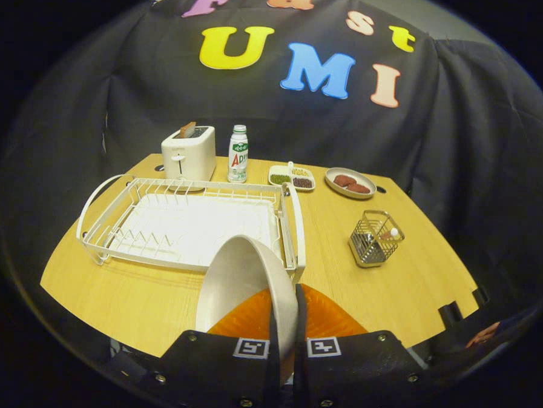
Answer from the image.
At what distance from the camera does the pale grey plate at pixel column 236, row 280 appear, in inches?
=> 8.3
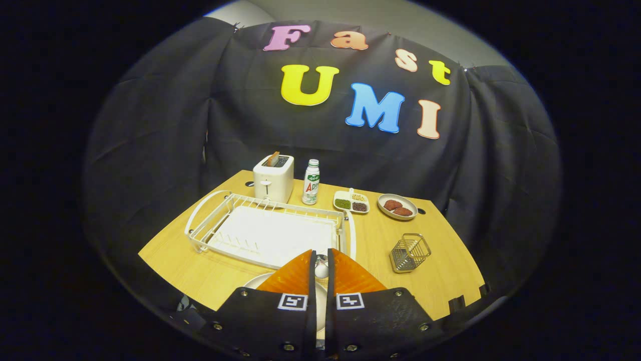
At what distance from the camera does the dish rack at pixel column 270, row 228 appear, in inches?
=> 18.5
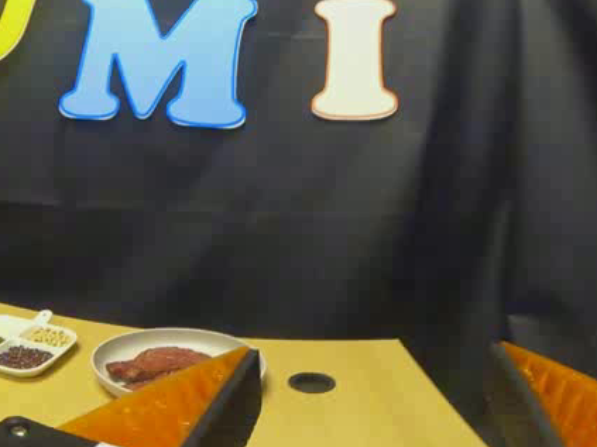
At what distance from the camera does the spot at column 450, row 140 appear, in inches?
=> 33.0
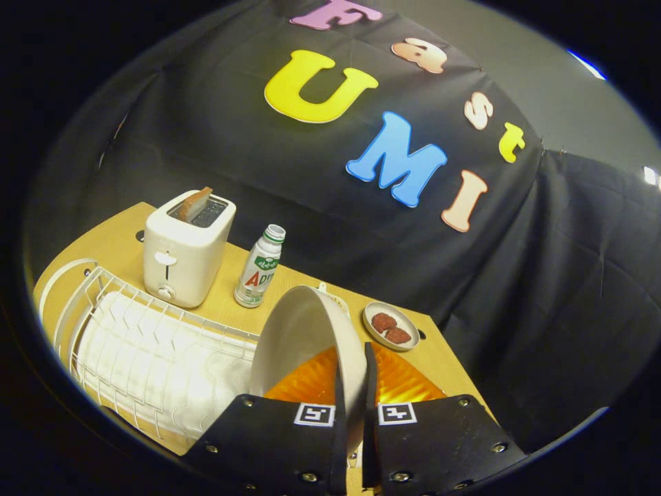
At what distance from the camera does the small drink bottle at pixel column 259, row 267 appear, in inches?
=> 14.5
